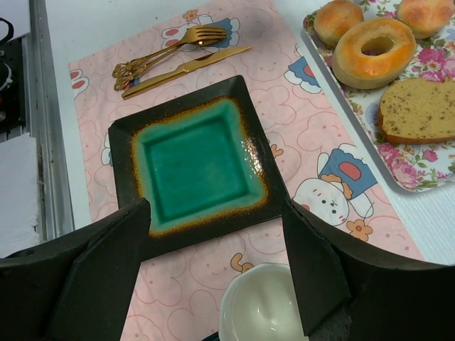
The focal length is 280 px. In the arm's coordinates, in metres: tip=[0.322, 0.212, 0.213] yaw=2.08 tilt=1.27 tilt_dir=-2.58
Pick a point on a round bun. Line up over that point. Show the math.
Round bun: pixel (375, 51)
Spot straight below the gripper: (249, 248)
Offset right in the image ~ 0.173 m
Offset up in the image ~ 0.244 m
Image right, in the arm's axes = (cos(yaw), sin(yaw)) = (cos(2.08), sin(2.08)) = (-0.487, 0.873)
Image up, in the arm's axes = (-sin(yaw), cos(yaw)) = (-0.873, -0.487)
Move = offset right * image right + offset up * image up = 0.173 * (-0.487, 0.873) + 0.244 * (-0.873, -0.487) = (-0.297, 0.032) m
Goal = tip + move = (0.322, 0.212) + (-0.297, 0.032) = (0.025, 0.244) m
Length of the move = sqrt((-0.297)**2 + 0.032**2) = 0.299 m
Lined up before the move (within 0.02 m)? 0.299 >= 0.02, so no
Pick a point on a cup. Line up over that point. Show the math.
Cup: pixel (259, 309)
Spot straight below the gripper: (249, 248)
Offset right in the image ~ 0.015 m
Offset up in the image ~ -0.059 m
Image right, in the arm's axes = (cos(yaw), sin(yaw)) = (cos(2.08), sin(2.08)) = (-0.487, 0.873)
Image up, in the arm's axes = (-sin(yaw), cos(yaw)) = (-0.873, -0.487)
Move = offset right * image right + offset up * image up = 0.015 * (-0.487, 0.873) + (-0.059) * (-0.873, -0.487) = (0.044, 0.042) m
Goal = tip + move = (0.322, 0.212) + (0.044, 0.042) = (0.366, 0.254) m
Length of the move = sqrt(0.044**2 + 0.042**2) = 0.061 m
Lined up before the move (within 0.02 m)? 0.061 >= 0.02, so no
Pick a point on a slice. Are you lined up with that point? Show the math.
Slice: pixel (417, 106)
Spot straight below the gripper: (249, 248)
Offset right in the image ~ 0.203 m
Offset up in the image ~ 0.155 m
Image right, in the arm's axes = (cos(yaw), sin(yaw)) = (cos(2.08), sin(2.08)) = (-0.487, 0.873)
Image up, in the arm's axes = (-sin(yaw), cos(yaw)) = (-0.873, -0.487)
Move = offset right * image right + offset up * image up = 0.203 * (-0.487, 0.873) + 0.155 * (-0.873, -0.487) = (-0.234, 0.102) m
Goal = tip + move = (0.322, 0.212) + (-0.234, 0.102) = (0.088, 0.314) m
Length of the move = sqrt((-0.234)**2 + 0.102**2) = 0.255 m
Lined up (within 0.02 m)? 0.255 >= 0.02, so no
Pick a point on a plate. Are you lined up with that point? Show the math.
Plate: pixel (193, 154)
Spot straight below the gripper: (249, 248)
Offset right in the image ~ -0.072 m
Offset up in the image ~ 0.124 m
Image right, in the arm's axes = (cos(yaw), sin(yaw)) = (cos(2.08), sin(2.08)) = (-0.487, 0.873)
Image up, in the arm's axes = (-sin(yaw), cos(yaw)) = (-0.873, -0.487)
Move = offset right * image right + offset up * image up = -0.072 * (-0.487, 0.873) + 0.124 * (-0.873, -0.487) = (-0.073, -0.123) m
Goal = tip + move = (0.322, 0.212) + (-0.073, -0.123) = (0.249, 0.089) m
Length of the move = sqrt((-0.073)**2 + (-0.123)**2) = 0.143 m
Lined up (within 0.02 m)? 0.143 >= 0.02, so no
